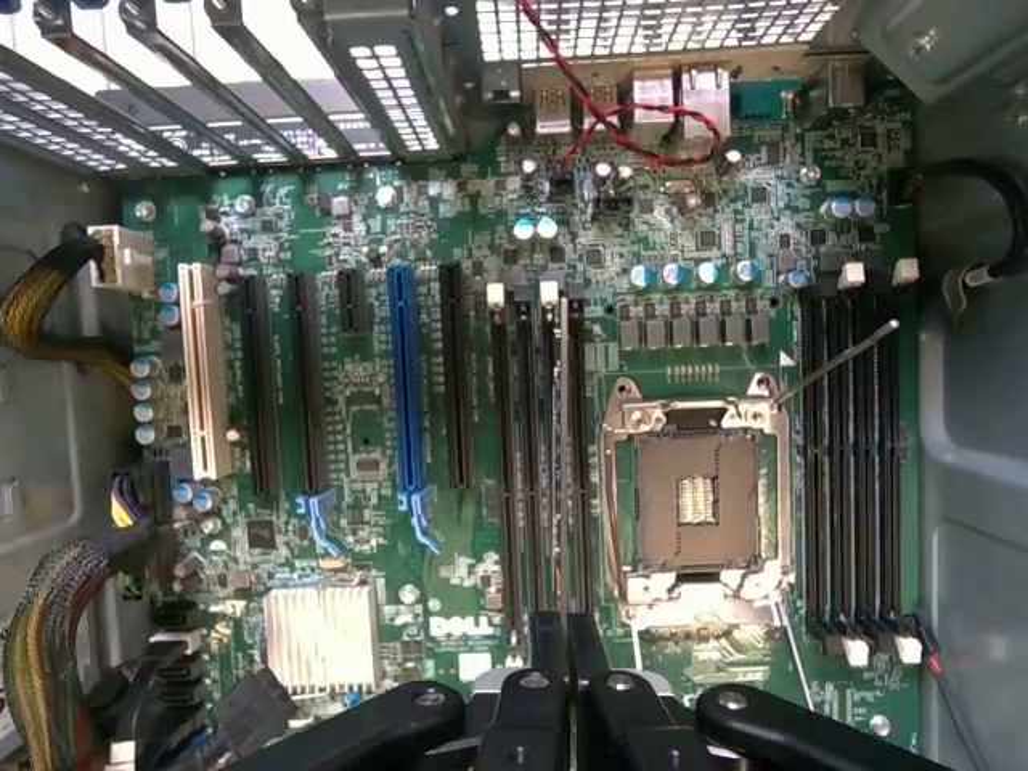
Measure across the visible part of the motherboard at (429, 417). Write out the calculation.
Physical size ≈ 31.7 cm
Opposite edges: (138, 420), (916, 414)
Size in pixels = √((916 − 138)² + (420 − 414)²) = 778 px
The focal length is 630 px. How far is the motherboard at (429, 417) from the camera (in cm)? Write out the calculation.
Distance = focal length × physical size ÷ size in pixels = 630 × 31.7 ÷ 778 = 25.7 cm
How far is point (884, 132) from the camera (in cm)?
25.1
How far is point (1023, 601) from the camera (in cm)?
20.8
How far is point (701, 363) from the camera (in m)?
0.258
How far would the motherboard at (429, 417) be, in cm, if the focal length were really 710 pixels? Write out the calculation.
Distance = focal length × physical size ÷ size in pixels = 710 × 31.7 ÷ 778 = 28.9 cm
